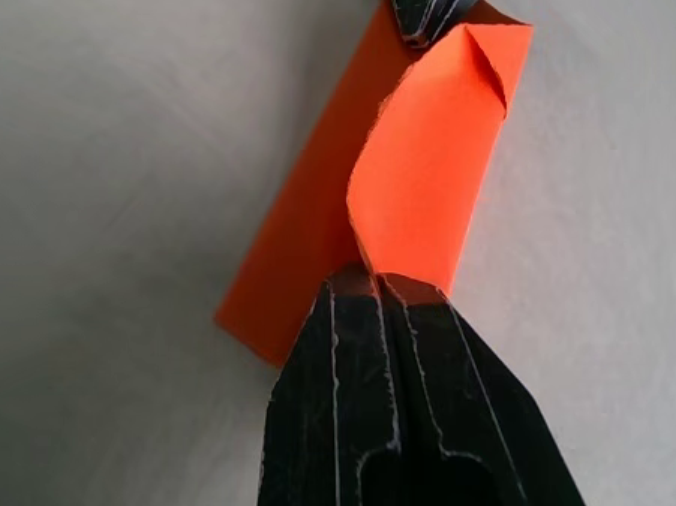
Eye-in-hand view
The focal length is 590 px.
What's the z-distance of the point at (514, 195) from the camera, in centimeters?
about 16.1 cm
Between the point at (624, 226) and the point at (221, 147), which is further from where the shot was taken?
the point at (624, 226)
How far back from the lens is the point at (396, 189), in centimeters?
about 11.6 cm
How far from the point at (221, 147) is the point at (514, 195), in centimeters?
about 8.9 cm
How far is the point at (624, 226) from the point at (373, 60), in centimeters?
about 11.5 cm
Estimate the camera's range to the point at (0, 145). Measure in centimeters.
about 8.3 cm
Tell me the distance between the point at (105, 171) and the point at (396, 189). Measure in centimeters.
about 5.4 cm
